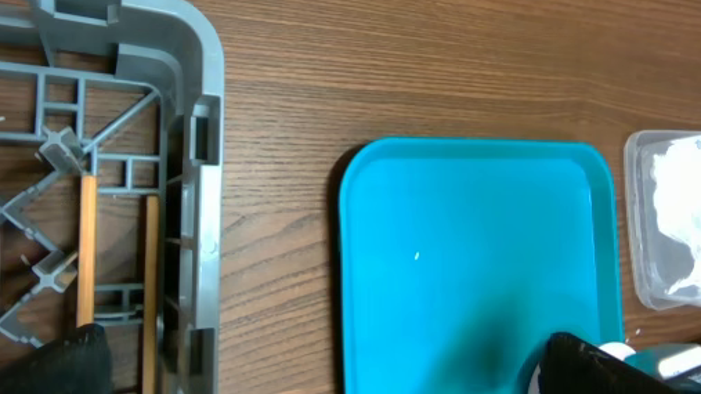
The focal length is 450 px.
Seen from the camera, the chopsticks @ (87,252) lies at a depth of 22 centimeters.
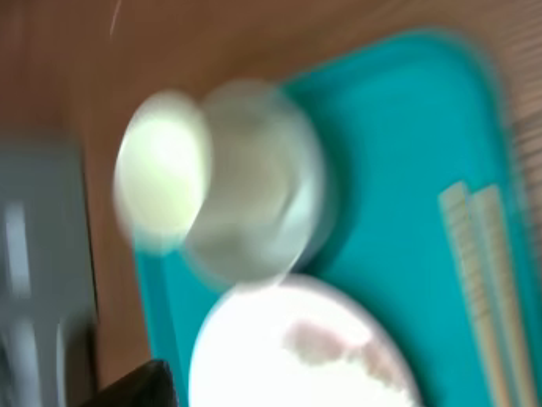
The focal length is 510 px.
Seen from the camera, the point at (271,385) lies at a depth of 36 centimeters.
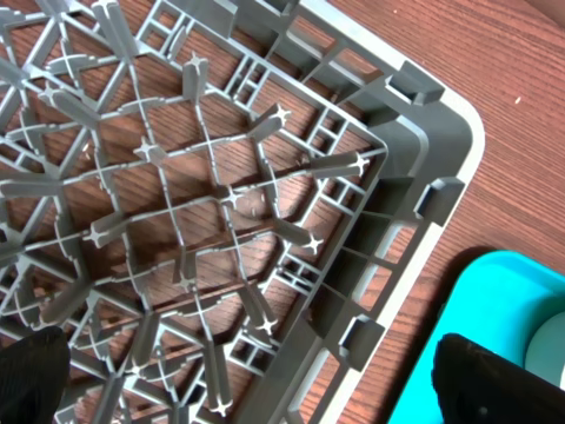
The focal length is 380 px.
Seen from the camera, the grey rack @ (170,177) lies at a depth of 28 centimeters.
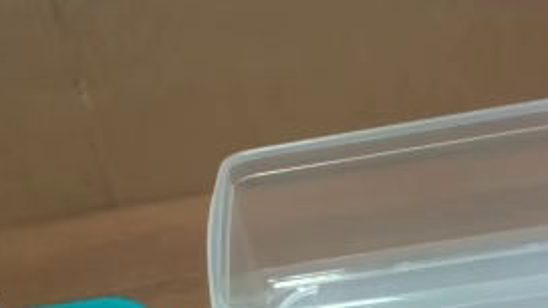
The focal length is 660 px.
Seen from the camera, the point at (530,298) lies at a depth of 27 centimeters.
